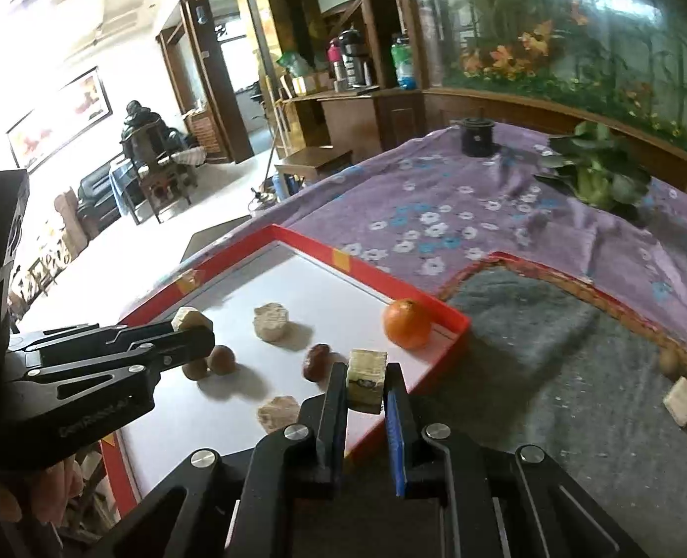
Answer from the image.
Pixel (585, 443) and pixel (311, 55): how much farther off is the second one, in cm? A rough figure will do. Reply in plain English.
The gap is 159 cm.
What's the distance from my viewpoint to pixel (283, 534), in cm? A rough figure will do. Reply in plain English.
It's 4 cm away.
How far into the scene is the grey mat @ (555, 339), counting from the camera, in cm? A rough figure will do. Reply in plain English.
Approximately 18 cm.
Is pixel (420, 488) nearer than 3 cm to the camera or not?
Nope
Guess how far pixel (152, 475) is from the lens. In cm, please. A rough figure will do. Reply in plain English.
Close to 15 cm.
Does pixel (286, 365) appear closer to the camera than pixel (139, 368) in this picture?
Nope
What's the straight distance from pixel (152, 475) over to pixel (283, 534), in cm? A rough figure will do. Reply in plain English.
Looks like 19 cm.
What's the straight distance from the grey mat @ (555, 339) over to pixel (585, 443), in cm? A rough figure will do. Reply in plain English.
8 cm or so.
